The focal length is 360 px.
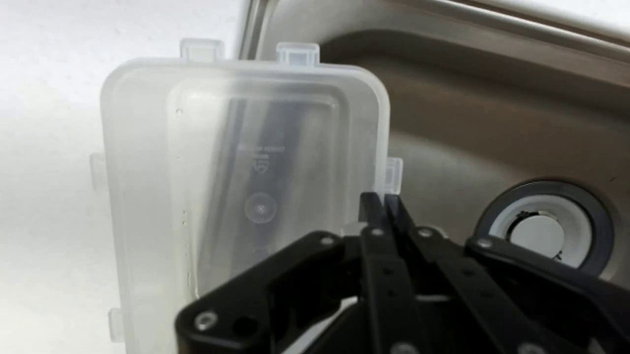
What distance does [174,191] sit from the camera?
0.787 feet

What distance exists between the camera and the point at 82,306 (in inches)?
13.79

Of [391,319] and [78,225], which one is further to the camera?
[78,225]

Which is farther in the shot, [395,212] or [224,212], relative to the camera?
[224,212]

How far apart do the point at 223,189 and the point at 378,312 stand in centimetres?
17.7

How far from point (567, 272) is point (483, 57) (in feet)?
0.867

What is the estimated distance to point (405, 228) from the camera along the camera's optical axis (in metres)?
0.135

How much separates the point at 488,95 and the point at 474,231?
193mm

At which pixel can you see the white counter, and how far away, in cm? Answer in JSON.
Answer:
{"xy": [49, 196], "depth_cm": 33.6}

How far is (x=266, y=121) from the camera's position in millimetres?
230

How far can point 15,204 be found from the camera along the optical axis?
1.114ft

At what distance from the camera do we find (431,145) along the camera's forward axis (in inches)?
18.87

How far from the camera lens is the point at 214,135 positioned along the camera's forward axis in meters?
0.231

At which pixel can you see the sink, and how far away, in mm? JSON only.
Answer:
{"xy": [443, 99], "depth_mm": 461}

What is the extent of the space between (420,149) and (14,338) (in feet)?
1.650

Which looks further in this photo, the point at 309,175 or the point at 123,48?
the point at 123,48

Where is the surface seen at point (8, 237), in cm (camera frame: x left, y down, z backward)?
(29.7, 5.6, -34.7)

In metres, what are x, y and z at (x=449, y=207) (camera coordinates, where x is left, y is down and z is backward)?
(-0.183, 0.040, -0.503)

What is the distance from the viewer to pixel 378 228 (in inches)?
5.13
